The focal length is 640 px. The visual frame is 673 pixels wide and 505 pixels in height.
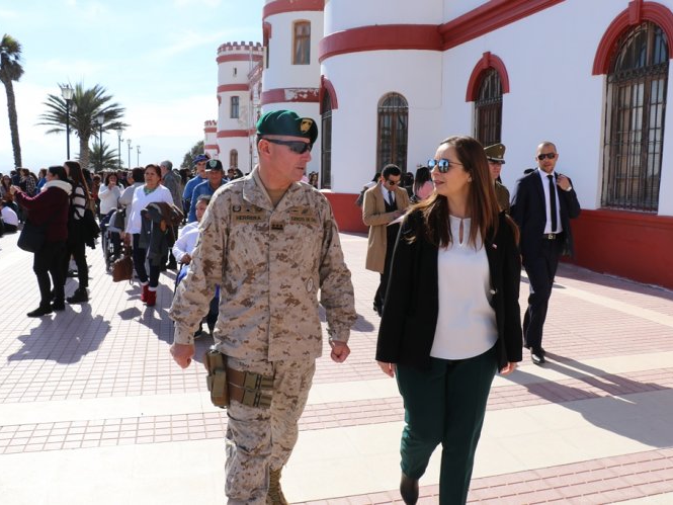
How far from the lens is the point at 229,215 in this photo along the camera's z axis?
107 inches

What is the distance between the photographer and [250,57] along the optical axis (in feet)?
143

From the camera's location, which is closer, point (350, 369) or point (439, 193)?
point (439, 193)

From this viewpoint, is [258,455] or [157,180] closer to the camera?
[258,455]

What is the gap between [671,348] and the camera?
6.29 metres

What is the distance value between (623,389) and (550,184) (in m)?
1.86

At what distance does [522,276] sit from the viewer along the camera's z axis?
10523 millimetres

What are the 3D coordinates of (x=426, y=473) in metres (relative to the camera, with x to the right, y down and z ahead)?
(0.52, 1.26, 3.68)

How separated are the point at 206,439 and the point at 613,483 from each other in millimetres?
2421

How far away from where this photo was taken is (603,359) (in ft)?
19.4

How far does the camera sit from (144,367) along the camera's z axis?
5654 millimetres

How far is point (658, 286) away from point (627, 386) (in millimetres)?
5030

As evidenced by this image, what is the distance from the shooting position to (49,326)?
714 centimetres

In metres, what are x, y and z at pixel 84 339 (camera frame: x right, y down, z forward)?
(-2.57, 0.89, 6.60)

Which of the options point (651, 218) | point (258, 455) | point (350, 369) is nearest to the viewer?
point (258, 455)

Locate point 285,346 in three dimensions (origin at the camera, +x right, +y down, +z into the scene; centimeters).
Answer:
(-22, 41, 277)

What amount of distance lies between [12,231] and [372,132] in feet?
34.0

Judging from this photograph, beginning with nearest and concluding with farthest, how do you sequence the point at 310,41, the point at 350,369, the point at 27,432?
the point at 27,432 < the point at 350,369 < the point at 310,41

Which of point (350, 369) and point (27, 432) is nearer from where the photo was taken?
point (27, 432)

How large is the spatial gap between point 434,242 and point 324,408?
2.28 m

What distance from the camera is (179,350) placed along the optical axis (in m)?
2.72

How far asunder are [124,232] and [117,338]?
2.77 m

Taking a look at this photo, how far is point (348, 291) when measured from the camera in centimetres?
297
